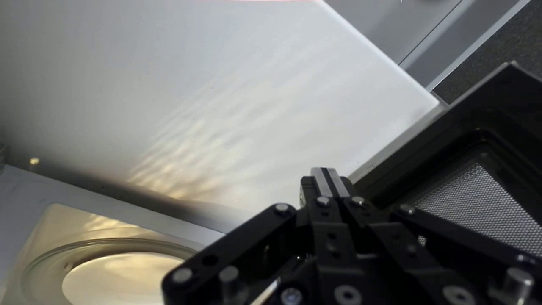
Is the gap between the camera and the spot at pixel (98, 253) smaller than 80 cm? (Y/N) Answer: Y
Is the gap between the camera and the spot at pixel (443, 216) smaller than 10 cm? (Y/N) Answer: N
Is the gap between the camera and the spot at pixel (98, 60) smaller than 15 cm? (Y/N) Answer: N
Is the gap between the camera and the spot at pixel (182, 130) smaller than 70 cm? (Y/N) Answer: Y
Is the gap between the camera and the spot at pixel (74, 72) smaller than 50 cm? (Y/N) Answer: Y
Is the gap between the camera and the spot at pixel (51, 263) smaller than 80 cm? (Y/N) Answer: Y
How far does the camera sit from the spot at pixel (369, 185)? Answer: 35 cm.
